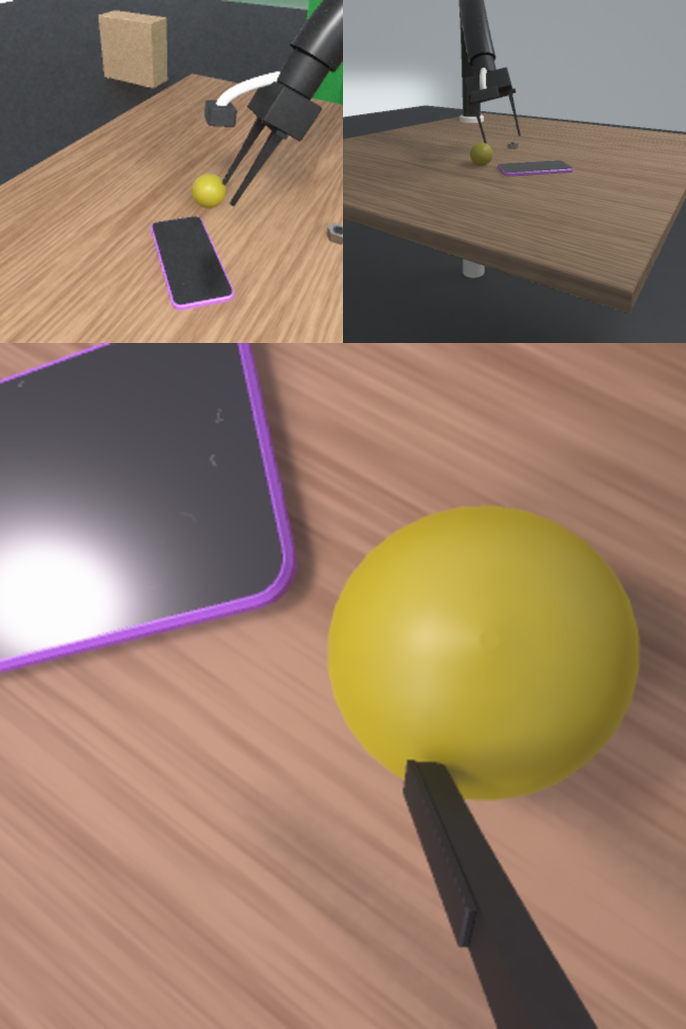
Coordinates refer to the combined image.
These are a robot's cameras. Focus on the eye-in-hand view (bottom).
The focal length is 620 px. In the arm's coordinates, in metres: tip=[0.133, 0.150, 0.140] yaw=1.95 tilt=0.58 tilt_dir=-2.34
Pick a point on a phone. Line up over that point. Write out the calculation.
Phone: pixel (20, 523)
Going straight down, the gripper lands at: (249, 749)
Offset right in the picture: about -0.057 m
Offset up in the picture: about 0.056 m
Picture right, in the arm's axes = (cos(yaw), sin(yaw)) = (cos(1.95), sin(1.95)) = (-0.370, 0.929)
Picture up, in the arm's axes = (-sin(yaw), cos(yaw)) = (-0.929, -0.370)
Move = offset right * picture right + offset up * picture up = -0.057 * (-0.370, 0.929) + 0.056 * (-0.929, -0.370) = (-0.031, -0.074) m
Goal = tip + move = (0.133, 0.150) + (-0.031, -0.074) = (0.102, 0.076) m
Distance to move = sqrt((-0.031)^2 + (-0.074)^2) = 0.080 m
Lined up already (within 0.02 m)? 0.080 >= 0.02, so no
